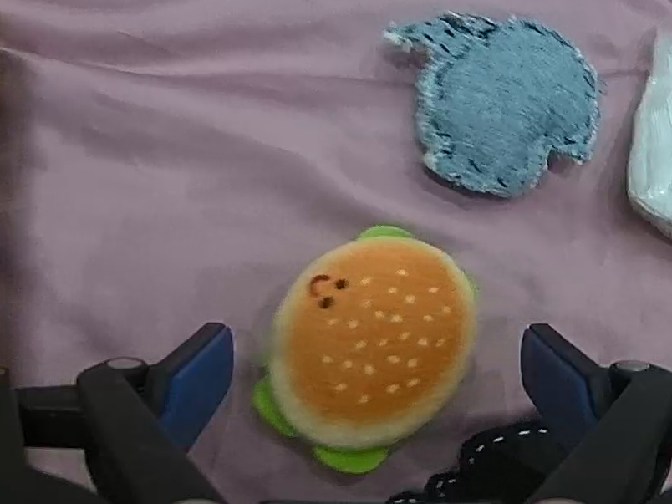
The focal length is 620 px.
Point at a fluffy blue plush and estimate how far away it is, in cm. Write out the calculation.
Pixel: (507, 94)
Edge pixels: (478, 16), (531, 187)
Apparent size = √((531 − 478)² + (187 − 16)²) = 179 px
Actual size ≈ 5.6 cm
Depth = focal length × actual size / apparent size = 620 × 5.6 / 179 = 19.4 cm
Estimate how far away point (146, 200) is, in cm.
17.2
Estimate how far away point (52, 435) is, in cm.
8.4
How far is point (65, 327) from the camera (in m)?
0.159
